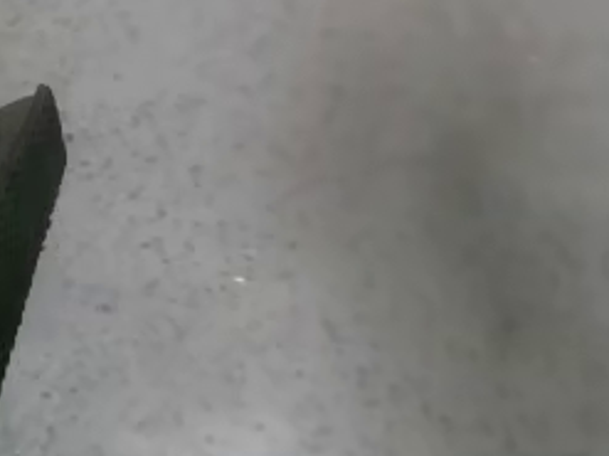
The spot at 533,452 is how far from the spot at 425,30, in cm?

~20.7 centimetres.

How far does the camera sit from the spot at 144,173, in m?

~0.390 metres.

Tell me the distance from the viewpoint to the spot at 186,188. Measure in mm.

~389 millimetres.

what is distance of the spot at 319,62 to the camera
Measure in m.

~0.399 metres.

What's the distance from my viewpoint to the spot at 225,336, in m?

~0.377 metres.

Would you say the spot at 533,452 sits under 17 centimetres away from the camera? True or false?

False.

